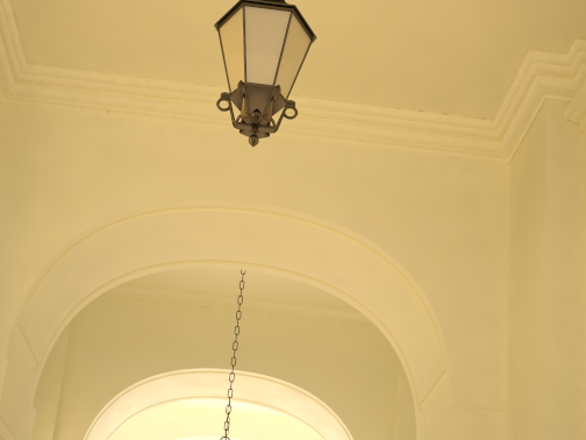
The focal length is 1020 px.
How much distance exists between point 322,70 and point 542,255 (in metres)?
2.41

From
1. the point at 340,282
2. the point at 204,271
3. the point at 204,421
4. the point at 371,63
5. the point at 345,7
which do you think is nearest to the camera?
the point at 345,7

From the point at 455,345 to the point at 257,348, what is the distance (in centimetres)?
496

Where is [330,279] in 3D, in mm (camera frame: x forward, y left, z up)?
(9765, -362, -574)

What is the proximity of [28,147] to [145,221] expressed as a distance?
1.16 m

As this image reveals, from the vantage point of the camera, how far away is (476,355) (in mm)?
8361

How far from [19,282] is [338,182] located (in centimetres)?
284

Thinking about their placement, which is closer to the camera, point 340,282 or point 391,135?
point 391,135

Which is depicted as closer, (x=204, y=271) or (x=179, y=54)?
(x=179, y=54)

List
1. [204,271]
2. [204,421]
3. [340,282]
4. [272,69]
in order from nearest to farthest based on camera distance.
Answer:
[272,69], [340,282], [204,271], [204,421]

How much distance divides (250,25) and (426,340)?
456 cm

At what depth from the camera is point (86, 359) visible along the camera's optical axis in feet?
41.7

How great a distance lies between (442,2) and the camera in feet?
25.8

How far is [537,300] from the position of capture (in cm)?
773

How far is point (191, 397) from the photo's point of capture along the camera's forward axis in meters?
13.9

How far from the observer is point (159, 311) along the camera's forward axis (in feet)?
42.9

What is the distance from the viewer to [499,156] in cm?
918

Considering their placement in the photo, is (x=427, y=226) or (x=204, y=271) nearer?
(x=427, y=226)

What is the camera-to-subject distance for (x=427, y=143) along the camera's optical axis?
360 inches

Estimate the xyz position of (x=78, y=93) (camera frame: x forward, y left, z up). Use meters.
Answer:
(9.00, 1.84, 1.07)

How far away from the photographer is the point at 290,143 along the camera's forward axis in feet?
29.9

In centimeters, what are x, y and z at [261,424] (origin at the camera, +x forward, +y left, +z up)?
(1785, 57, -362)

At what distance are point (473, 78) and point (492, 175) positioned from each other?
3.11 feet
